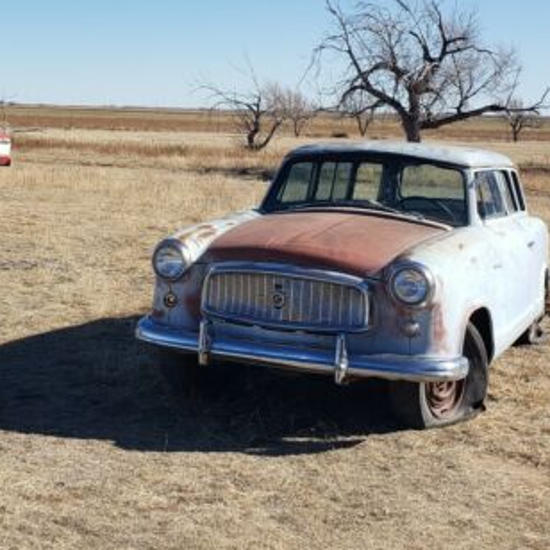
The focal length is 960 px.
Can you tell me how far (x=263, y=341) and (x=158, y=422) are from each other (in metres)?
0.88

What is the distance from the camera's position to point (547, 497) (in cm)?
506

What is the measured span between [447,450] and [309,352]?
957 mm

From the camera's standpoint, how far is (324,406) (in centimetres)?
629

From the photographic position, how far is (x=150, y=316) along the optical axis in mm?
6133

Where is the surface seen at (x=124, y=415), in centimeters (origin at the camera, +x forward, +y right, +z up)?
(607, -94, -87)

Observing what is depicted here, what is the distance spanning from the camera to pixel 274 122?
1993 inches

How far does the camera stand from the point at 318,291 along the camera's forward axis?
18.1ft

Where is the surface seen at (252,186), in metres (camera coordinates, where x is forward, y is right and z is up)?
(24.17, -0.56, 2.23)

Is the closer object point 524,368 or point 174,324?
point 174,324

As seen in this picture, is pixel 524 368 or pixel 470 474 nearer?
pixel 470 474

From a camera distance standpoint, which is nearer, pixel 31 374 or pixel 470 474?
pixel 470 474

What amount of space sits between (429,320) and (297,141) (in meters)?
49.8

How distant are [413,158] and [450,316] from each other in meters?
1.59

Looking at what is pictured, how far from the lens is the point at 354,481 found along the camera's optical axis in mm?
5110

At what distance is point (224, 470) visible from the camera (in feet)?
17.0

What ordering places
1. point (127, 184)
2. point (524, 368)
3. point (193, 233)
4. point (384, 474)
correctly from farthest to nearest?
point (127, 184) → point (524, 368) → point (193, 233) → point (384, 474)

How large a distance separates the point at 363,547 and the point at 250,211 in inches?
125

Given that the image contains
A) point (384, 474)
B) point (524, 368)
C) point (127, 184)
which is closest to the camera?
point (384, 474)

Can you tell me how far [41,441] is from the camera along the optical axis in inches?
216

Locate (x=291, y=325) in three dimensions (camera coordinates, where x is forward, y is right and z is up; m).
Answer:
(5.55, 0.09, -0.28)

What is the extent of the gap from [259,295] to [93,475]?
139 centimetres

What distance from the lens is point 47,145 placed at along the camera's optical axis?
1757 inches
